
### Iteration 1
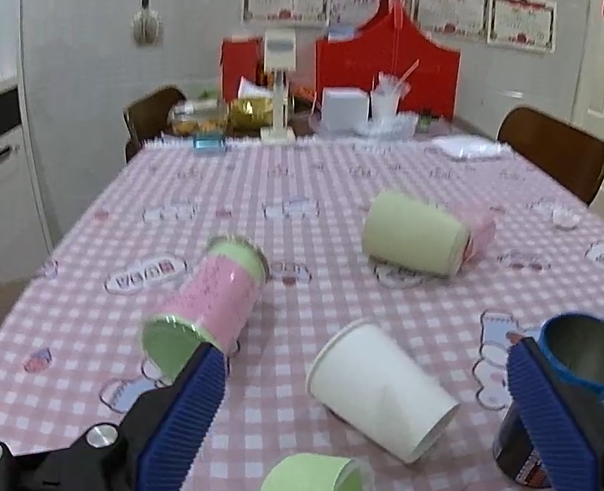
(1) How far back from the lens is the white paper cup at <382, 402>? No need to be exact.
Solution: 25 cm

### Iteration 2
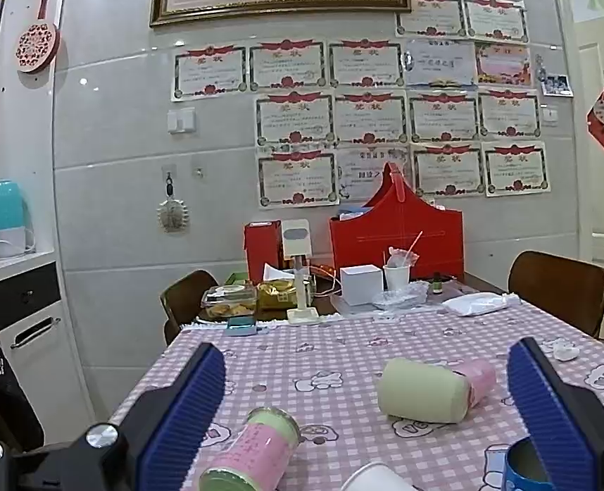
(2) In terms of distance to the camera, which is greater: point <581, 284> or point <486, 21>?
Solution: point <486, 21>
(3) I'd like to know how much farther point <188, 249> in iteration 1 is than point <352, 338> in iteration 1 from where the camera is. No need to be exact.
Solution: 23 cm
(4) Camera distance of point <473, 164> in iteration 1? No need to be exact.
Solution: 80 cm
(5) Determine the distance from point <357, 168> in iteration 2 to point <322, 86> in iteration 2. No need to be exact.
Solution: 31 cm
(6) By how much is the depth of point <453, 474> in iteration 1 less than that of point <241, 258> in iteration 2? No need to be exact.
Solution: 126 cm
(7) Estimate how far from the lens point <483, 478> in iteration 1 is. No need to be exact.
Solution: 24 cm
